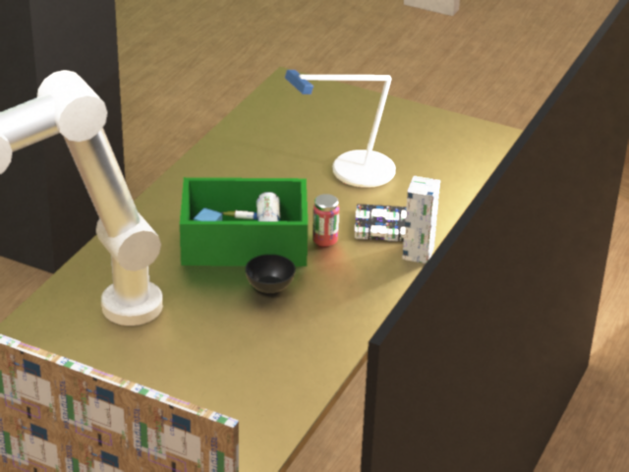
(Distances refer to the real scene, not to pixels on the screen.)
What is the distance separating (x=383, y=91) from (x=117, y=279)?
90.1 cm

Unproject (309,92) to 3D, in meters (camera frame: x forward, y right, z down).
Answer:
(3.494, -0.013, -0.346)

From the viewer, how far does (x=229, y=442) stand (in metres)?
2.578

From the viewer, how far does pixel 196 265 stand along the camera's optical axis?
3426mm

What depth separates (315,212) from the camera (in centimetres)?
345.6

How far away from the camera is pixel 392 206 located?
3.621 metres

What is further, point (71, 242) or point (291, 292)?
point (71, 242)

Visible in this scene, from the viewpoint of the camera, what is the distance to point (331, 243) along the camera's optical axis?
3.498 m

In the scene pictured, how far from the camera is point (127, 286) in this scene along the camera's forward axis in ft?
10.510

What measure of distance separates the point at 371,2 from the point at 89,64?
2123mm

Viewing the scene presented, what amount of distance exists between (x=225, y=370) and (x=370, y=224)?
628mm

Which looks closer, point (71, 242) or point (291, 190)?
point (291, 190)

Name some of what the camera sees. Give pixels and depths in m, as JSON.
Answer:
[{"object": "jar", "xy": [325, 220], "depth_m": 3.455}, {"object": "book", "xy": [380, 222], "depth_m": 3.559}]

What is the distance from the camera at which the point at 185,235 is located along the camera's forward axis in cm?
337.6

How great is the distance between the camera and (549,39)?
6047 millimetres

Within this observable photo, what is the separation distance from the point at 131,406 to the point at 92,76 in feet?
6.682

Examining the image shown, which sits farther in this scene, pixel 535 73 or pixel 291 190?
pixel 535 73

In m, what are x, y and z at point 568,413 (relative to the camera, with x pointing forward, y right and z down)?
(4.146, 0.730, 0.510)
